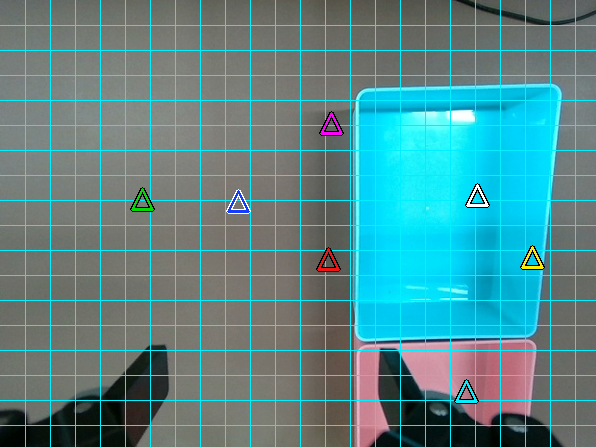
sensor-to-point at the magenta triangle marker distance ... 52.2 cm
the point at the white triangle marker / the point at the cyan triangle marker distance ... 32.7 cm
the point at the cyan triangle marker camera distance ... 59.4 cm
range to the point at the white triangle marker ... 54.0 cm
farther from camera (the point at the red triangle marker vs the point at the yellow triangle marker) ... the point at the red triangle marker
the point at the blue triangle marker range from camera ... 54.4 cm
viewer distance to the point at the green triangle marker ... 54.6 cm
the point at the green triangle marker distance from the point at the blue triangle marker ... 14.6 cm
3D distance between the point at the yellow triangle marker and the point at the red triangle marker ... 27.6 cm
